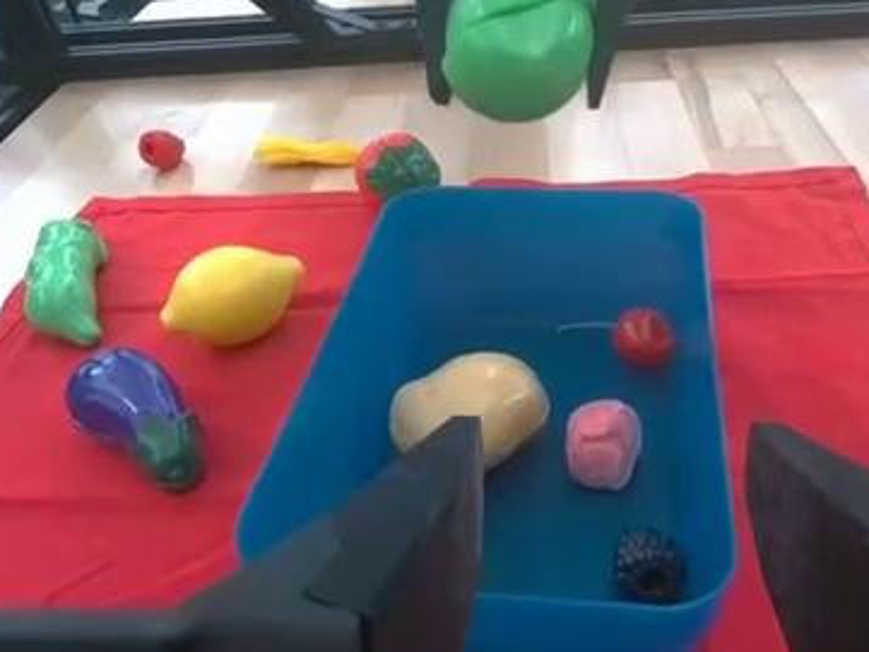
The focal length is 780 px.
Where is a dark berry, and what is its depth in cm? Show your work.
Position in the image: (646, 561)
Endpoints: (615, 565), (682, 565)
Size in pixels = 682 - 615 = 67 px
Physical size: about 2.1 cm
Depth = focal length * physical size / size in pixels = 780 * 2.1 / 67 = 24.4 cm
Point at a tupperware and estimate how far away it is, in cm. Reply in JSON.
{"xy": [494, 277], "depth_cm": 34.2}
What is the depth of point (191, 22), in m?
0.616
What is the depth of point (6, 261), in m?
0.415
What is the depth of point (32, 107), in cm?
56.2
